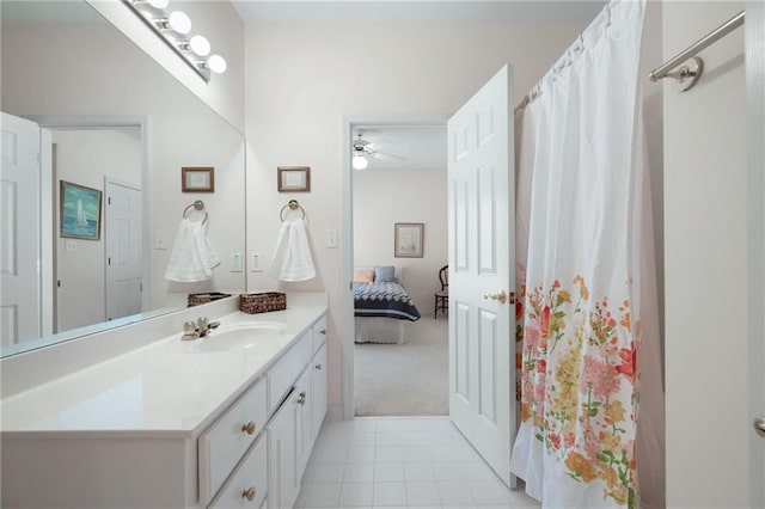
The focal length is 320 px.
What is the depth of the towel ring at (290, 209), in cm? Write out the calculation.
Opposite edges: (279, 213), (306, 213)
Physical span ~ 19.2 cm
Span in pixels = 306 - 279 = 27 px
Depth = focal length * physical span / span in pixels = 320 * 19.2 / 27 = 227.6 cm
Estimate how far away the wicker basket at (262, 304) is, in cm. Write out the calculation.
Opposite edges: (239, 304), (286, 301)
Physical span ~ 29.6 cm
Span in pixels = sqrt((286 - 239)**2 + (304 - 301)**2) = 47 px
Depth = focal length * physical span / span in pixels = 320 * 29.6 / 47 = 201.5 cm
